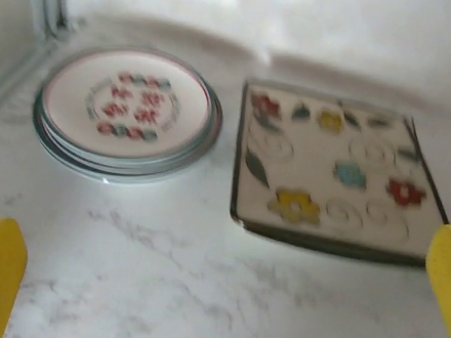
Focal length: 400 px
Projected onto the approach axis, the distance from the fingertips to the square floral plate located at (x=335, y=174) comes to 0.261 meters.
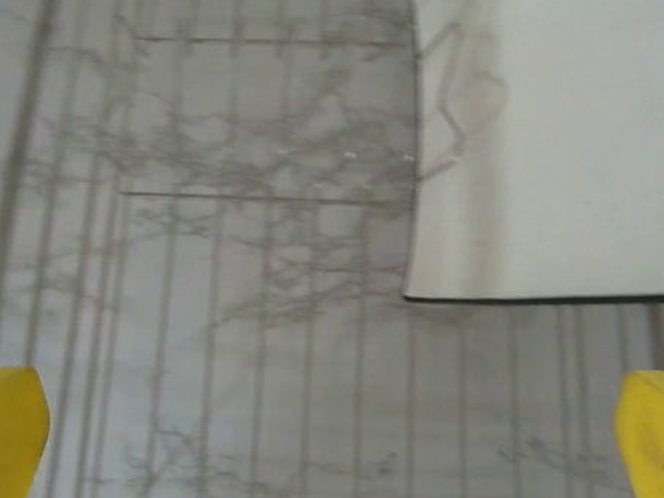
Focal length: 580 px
Projected onto the approach axis, the distance from the fingertips to the plate located at (x=607, y=83) comes to 0.167 meters.
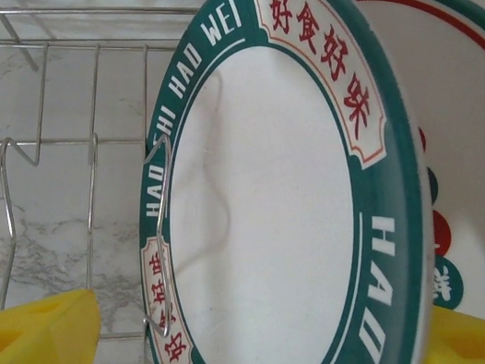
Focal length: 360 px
Projected onto the approach axis, the distance from the fingertips to the round green-rimmed plate located at (x=282, y=222) comes to 0.036 meters.
